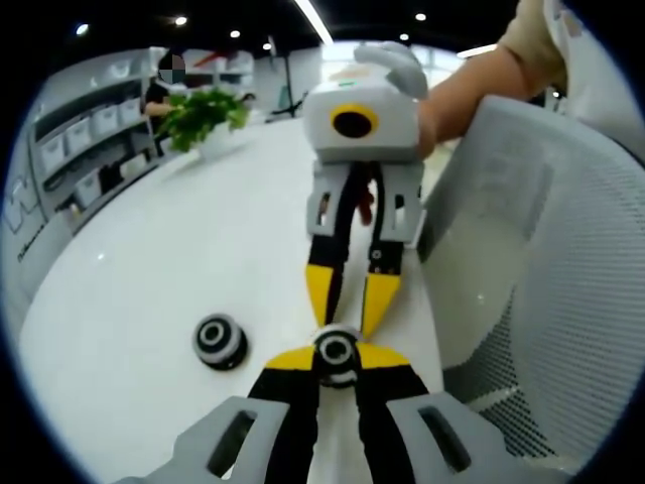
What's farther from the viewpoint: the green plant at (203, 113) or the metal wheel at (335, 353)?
The green plant

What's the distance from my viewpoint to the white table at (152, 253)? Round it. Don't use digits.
Twenty-four centimetres

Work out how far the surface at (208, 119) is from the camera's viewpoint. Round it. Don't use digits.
Fifty-four centimetres

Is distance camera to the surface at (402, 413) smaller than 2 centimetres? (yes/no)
No

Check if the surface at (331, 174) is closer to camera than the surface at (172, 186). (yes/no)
Yes

